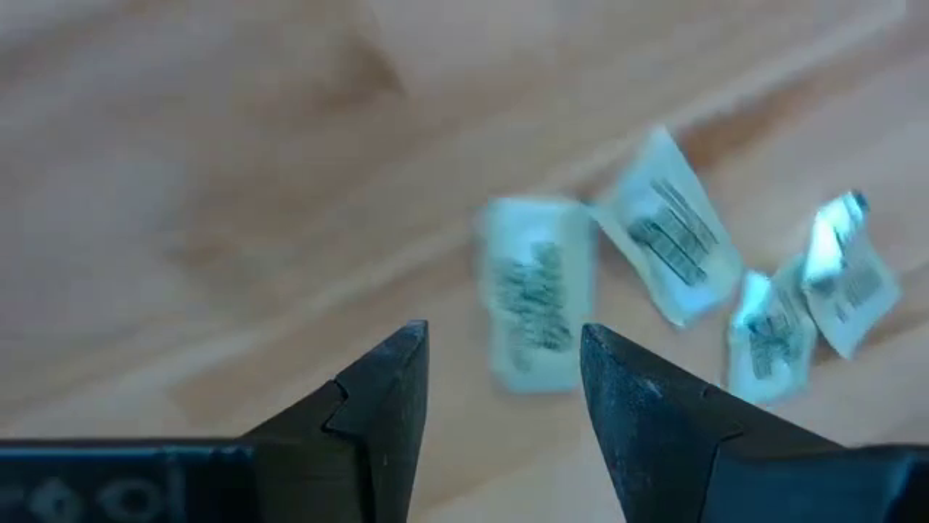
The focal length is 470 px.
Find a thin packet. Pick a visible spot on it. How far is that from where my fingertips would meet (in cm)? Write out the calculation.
Where the fingertips would meet: at (511, 348), depth ~ 11.0 cm
Thin packet: at (537, 231), depth ~ 14.4 cm
Forward = object depth - fingertip depth = 14.4 - 11.0 = 3.4 cm
Right of the fingertips ~ 1.1 cm
Down from the fingertips ~ -3.0 cm
Distance = sqrt(forward**2 + right**2 + down**2) = sqrt(3.4**2 + 1.1**2 + (-3.0)**2) = 4.7 cm
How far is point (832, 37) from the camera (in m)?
0.14
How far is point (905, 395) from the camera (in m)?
0.21
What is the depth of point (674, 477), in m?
0.07
